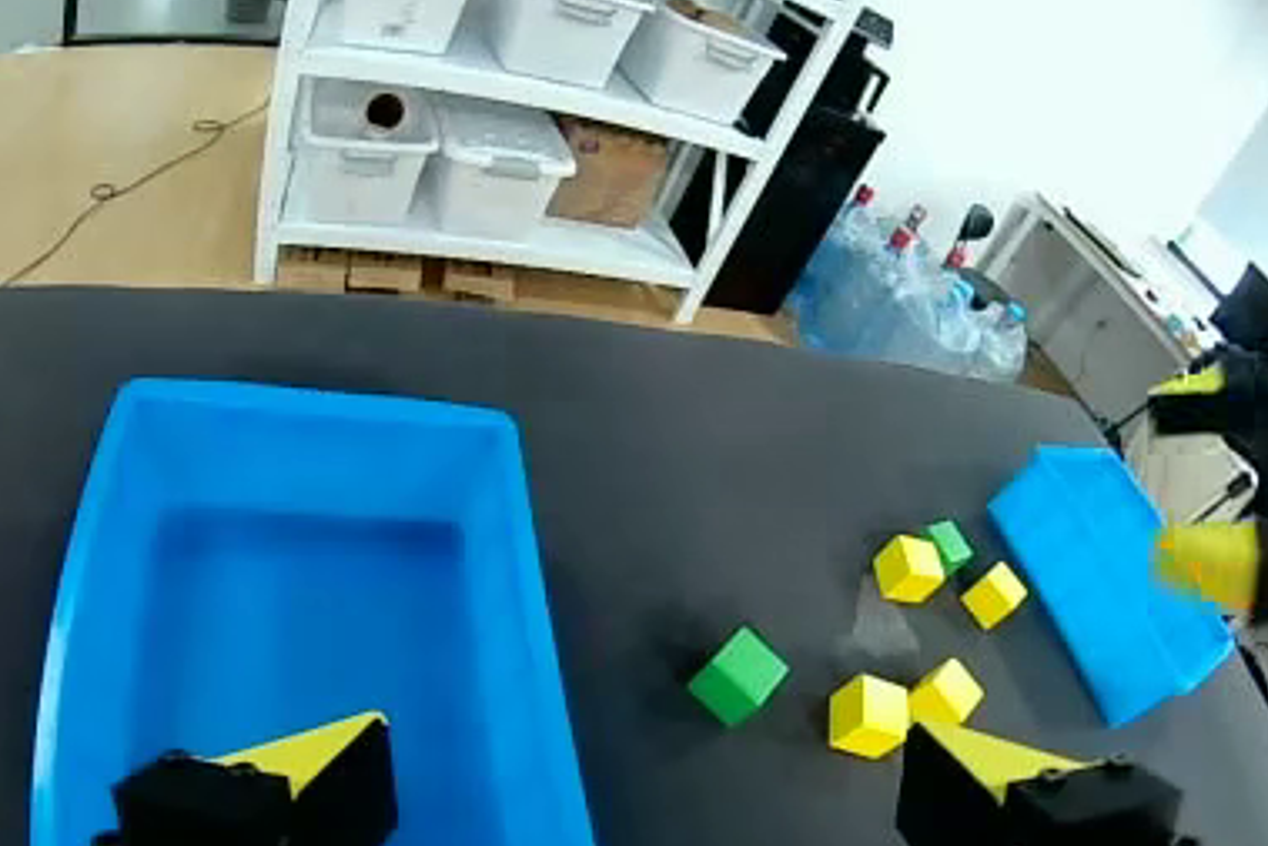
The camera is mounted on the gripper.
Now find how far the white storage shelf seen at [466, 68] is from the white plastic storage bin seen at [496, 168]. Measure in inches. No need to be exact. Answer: 10 inches
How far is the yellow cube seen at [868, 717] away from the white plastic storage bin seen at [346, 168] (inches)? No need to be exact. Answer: 55 inches
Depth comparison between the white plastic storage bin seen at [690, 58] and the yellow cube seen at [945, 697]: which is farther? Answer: The white plastic storage bin
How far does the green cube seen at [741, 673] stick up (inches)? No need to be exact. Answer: 1 inch
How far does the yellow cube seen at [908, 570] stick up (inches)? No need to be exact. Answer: 1 inch
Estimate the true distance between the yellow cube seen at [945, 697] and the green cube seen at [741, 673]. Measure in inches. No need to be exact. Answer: 5 inches
